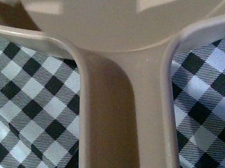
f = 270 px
The actual distance between the surface at (99, 9) and the dustpan at pixel (126, 136) is close to 9.3 cm.
The z-distance from the camera to the dustpan at pixel (126, 136) is 9.1 cm.
The camera is separated from the surface at (25, 96) by 16.8 cm.
Comparing how far the surface at (119, 87) and the surface at (99, 9) are from the camera, the nearer is the surface at (119, 87).
The estimated distance from the surface at (27, 61) to the surface at (25, 96) is 2.3 cm.
